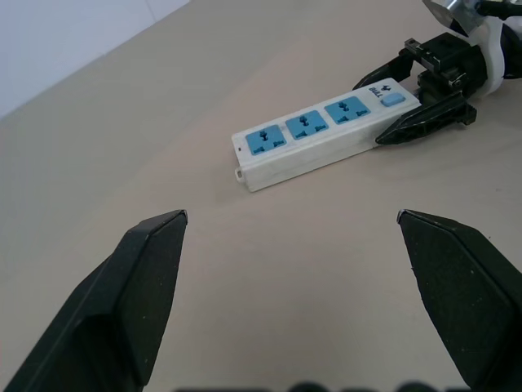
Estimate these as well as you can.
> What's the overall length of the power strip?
Around 6.5 inches.
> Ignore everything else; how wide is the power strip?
Around 2.3 inches.
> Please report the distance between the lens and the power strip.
Around 11.0 inches.
